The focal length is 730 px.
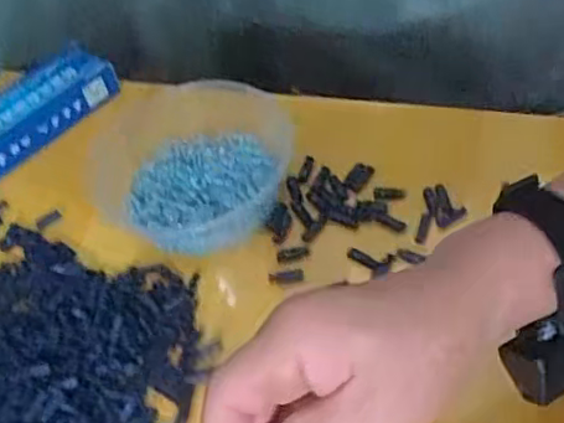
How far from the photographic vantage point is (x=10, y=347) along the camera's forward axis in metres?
0.480

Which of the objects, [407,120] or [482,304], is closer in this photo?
[482,304]

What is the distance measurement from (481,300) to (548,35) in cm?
72.7

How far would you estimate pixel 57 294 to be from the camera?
1.664 ft

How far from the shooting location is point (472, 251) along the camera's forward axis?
0.330m

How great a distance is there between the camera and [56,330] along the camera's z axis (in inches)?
19.03

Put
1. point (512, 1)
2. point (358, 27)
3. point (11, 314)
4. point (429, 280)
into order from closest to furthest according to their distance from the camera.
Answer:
point (429, 280) < point (11, 314) < point (512, 1) < point (358, 27)

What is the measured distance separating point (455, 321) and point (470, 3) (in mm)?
695

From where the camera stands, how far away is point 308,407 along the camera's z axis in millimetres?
297

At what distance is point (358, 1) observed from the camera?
3.103 ft

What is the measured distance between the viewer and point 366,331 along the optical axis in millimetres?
288

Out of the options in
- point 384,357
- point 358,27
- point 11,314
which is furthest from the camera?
point 358,27

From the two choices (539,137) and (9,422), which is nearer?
(9,422)

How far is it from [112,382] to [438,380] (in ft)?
0.774

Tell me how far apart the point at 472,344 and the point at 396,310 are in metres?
0.034

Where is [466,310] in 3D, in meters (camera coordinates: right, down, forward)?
(0.079, 0.042, 0.307)

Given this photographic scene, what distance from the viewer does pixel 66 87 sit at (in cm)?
61.3

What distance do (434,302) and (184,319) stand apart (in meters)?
0.222

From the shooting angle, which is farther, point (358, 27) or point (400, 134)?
point (358, 27)

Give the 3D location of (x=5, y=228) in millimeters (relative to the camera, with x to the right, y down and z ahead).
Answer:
(-204, 12, 570)

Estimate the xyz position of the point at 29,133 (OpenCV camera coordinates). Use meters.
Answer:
(-0.200, -0.063, 0.606)

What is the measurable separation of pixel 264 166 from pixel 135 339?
0.151 meters

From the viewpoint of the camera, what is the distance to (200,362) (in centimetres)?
46.9
